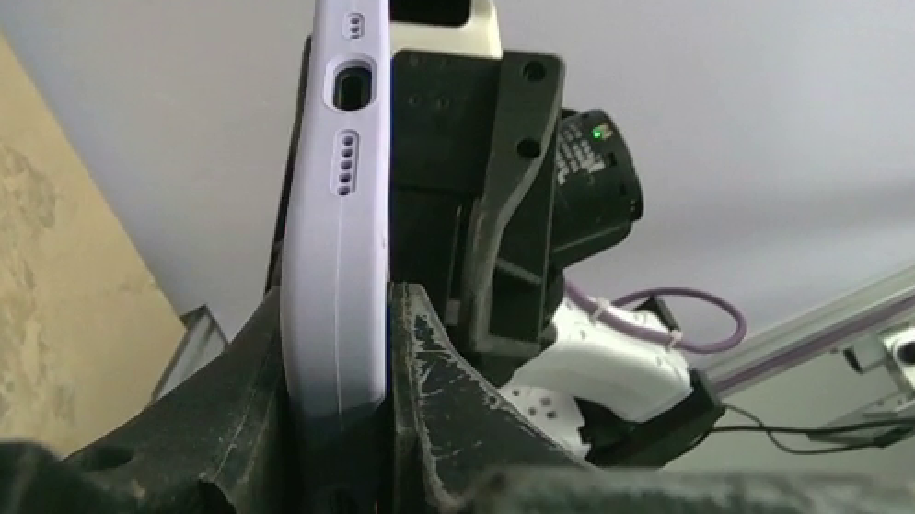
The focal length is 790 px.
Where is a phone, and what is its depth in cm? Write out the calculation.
Location: (335, 210)
Endpoints: (282, 269), (387, 270)
Size in pixels = sqrt((387 - 282)**2 + (270 - 269)**2) = 105 px
Physical size ~ 1.3 cm
Distance from the camera = focal length * physical size / size in pixels = 790 * 1.3 / 105 = 9.8 cm
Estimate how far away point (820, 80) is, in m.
0.74
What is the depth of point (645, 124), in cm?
75.7
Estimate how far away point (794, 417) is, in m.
0.83
